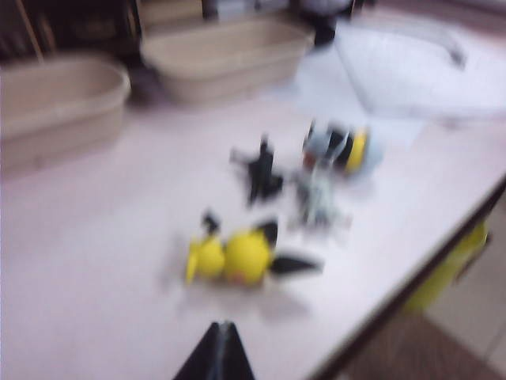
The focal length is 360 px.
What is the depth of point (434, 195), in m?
0.286
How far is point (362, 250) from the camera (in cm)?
24.2
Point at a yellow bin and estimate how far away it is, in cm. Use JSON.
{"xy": [471, 243], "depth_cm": 83.8}
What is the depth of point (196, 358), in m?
0.082
